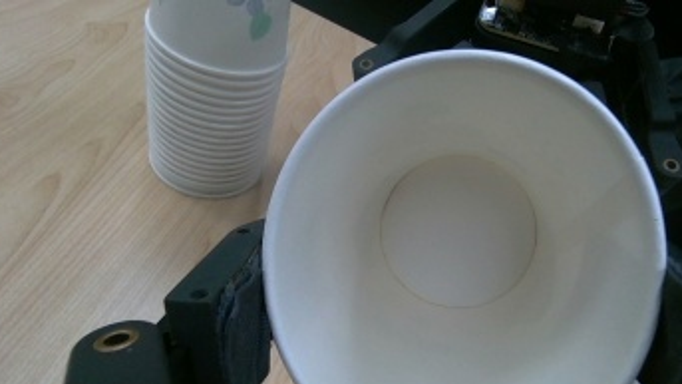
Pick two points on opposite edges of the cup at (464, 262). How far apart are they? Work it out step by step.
True size ~ 7.3 cm
Opposite edges: (265, 262), (665, 262)
Apparent size = 665 - 265 = 400 px
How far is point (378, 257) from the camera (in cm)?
13.3
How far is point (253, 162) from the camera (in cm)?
28.4
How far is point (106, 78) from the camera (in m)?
0.31
